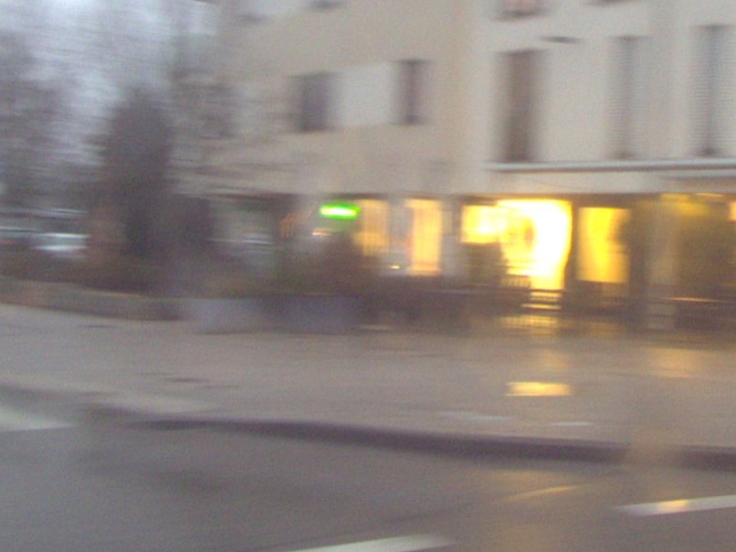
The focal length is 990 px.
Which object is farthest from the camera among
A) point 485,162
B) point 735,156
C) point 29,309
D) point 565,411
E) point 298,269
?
point 485,162

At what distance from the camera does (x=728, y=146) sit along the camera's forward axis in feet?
61.8

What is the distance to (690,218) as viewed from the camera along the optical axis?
20.9 m

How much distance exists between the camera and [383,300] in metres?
17.5

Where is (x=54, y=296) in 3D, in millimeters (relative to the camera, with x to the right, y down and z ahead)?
(-6663, 432, 21115)

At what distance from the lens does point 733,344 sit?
50.0 feet

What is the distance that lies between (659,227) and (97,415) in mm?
14596

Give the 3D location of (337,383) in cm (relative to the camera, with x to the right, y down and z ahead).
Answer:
(-33, 112, 1077)

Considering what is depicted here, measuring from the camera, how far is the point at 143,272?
72.8 feet

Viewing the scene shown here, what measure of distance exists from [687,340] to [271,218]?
831 inches

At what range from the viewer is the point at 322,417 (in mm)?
8688

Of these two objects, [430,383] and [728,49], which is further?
[728,49]

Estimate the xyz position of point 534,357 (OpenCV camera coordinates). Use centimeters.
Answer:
(213, 101, 1266)

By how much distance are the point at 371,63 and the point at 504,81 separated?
3.95m

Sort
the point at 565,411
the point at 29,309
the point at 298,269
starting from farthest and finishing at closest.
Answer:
the point at 29,309 → the point at 298,269 → the point at 565,411

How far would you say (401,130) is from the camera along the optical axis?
24.5 meters

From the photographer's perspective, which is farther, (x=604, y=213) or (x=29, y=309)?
(x=604, y=213)

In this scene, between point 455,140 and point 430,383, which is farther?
point 455,140

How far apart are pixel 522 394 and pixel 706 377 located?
2.41 metres

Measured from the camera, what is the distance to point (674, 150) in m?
19.7

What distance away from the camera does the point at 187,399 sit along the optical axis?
10.1 metres

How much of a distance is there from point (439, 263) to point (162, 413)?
9.80 meters

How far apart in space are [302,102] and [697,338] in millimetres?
14515
